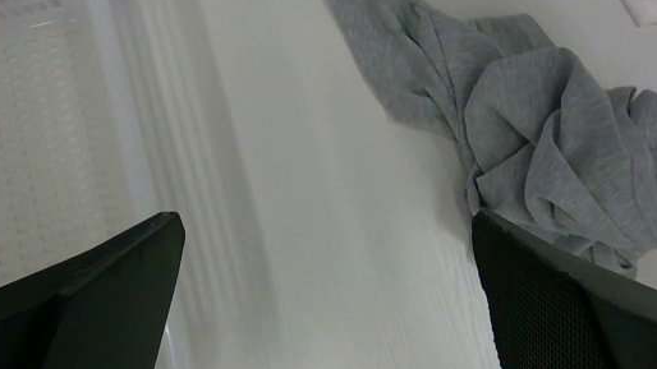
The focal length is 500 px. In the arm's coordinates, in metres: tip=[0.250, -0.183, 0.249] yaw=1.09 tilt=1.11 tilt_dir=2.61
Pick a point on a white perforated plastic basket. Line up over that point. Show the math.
White perforated plastic basket: at (27, 170)
Going straight down, the gripper lands at: (298, 256)
Gap right in the picture: about -0.204 m
Gap up in the picture: about 0.062 m
Picture right, in the arm's axes = (cos(yaw), sin(yaw)) = (cos(1.09), sin(1.09)) = (0.462, 0.887)
Picture up, in the arm's axes = (-sin(yaw), cos(yaw)) = (-0.887, 0.462)
Move = gap right * picture right + gap up * picture up = -0.204 * (0.462, 0.887) + 0.062 * (-0.887, 0.462) = (-0.149, -0.152) m
Goal = tip + move = (0.250, -0.183) + (-0.149, -0.152) = (0.101, -0.335) m
Length of the move = sqrt((-0.149)^2 + (-0.152)^2) = 0.213 m
Lined up before the move (within 0.02 m)? 0.213 >= 0.02, so no
